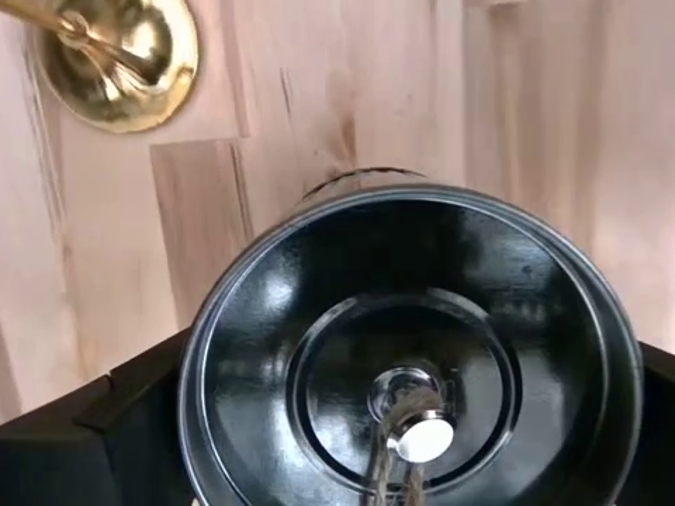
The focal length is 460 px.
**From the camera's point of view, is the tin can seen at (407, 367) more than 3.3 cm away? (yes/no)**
Yes

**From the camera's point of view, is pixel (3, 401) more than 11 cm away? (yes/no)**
Yes

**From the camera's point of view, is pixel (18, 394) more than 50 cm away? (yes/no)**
No

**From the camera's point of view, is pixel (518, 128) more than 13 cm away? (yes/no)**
Yes

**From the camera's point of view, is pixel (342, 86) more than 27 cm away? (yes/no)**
No

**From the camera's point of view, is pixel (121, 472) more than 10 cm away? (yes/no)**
No

